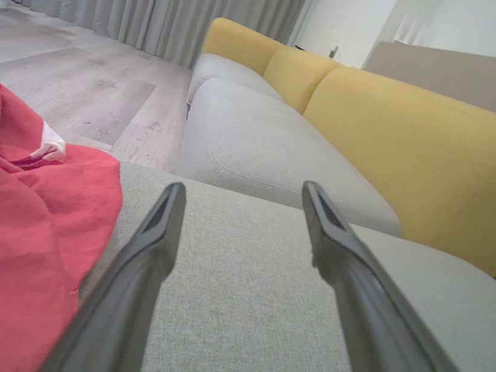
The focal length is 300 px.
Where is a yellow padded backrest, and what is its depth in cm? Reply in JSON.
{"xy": [468, 171], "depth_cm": 71.0}
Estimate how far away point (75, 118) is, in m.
1.287
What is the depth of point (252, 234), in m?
0.363
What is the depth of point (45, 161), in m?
0.238
